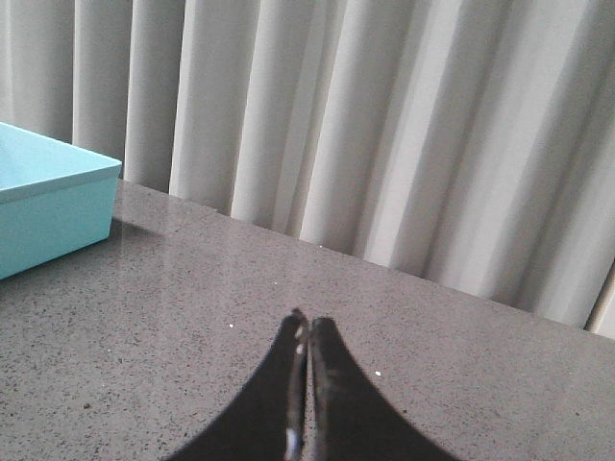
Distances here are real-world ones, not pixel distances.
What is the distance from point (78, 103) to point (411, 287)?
0.617 meters

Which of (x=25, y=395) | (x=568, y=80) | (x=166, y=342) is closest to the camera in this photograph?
(x=25, y=395)

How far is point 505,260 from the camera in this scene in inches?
25.41

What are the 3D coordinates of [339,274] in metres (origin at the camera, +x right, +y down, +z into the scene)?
(0.039, 0.073, 0.638)

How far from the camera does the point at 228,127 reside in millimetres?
749

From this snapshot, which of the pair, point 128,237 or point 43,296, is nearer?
point 43,296

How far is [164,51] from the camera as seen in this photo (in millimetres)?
744

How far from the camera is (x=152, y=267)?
56.2 cm

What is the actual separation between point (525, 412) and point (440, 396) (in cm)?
8.0

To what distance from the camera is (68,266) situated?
1.737 ft

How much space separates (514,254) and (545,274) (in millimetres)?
56

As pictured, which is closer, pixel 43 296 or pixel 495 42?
pixel 43 296

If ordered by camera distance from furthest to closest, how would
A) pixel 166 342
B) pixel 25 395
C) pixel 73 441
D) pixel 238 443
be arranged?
pixel 166 342
pixel 25 395
pixel 73 441
pixel 238 443

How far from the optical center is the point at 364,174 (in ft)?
2.292

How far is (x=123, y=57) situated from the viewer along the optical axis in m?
0.783

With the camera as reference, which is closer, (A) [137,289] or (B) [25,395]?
(B) [25,395]

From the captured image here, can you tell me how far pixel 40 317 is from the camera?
17.30 inches

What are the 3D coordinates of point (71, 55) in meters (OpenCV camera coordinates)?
(-0.407, -0.281, 0.807)

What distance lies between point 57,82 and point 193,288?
1.709 feet

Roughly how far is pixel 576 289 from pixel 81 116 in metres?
0.801

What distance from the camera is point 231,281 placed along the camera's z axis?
567 mm

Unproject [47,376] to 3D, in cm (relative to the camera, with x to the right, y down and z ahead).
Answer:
(-20.8, 12.3, 37.4)

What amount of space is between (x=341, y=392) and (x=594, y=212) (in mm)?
631
